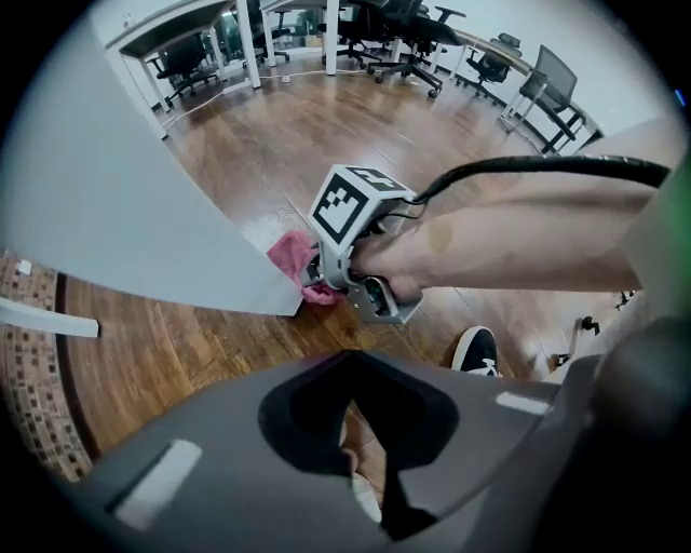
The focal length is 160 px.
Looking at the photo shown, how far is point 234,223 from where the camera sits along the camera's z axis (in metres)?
0.349

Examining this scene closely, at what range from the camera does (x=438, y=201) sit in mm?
405

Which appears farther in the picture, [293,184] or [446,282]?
[293,184]

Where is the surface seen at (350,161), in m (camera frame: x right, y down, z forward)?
(0.003, -0.324, 0.426)

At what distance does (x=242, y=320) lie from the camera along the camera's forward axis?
0.289 meters

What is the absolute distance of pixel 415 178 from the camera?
0.424m

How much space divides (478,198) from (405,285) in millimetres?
524

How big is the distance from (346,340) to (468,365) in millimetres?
247

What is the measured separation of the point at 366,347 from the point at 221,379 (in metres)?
0.305

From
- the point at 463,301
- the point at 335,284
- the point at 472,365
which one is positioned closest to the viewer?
the point at 335,284

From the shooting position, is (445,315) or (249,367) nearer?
(249,367)

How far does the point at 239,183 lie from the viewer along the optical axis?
38.7cm

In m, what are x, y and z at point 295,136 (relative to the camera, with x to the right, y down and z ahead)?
(-0.186, -0.469, 0.456)

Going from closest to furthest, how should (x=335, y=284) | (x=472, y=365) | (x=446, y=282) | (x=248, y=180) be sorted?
(x=446, y=282), (x=335, y=284), (x=472, y=365), (x=248, y=180)

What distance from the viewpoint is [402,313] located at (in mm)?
170

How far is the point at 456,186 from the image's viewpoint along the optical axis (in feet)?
1.423

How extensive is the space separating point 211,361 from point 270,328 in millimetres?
160

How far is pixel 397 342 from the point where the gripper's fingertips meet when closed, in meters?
0.221

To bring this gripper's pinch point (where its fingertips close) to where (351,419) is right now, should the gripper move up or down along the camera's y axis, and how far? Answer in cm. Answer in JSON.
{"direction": "down", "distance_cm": 22.4}

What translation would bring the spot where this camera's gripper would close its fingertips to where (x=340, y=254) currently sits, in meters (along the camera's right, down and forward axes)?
(-0.016, -0.070, 0.041)

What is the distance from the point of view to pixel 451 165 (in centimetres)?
46.5

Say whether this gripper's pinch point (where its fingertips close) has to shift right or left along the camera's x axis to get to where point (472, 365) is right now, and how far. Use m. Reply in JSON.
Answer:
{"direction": "right", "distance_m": 0.231}

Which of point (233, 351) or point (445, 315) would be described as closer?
point (233, 351)

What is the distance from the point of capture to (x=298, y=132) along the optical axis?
465 mm

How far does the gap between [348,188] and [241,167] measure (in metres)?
0.500

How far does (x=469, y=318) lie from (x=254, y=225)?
543 millimetres

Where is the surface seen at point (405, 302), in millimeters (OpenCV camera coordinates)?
(63, 35, 177)
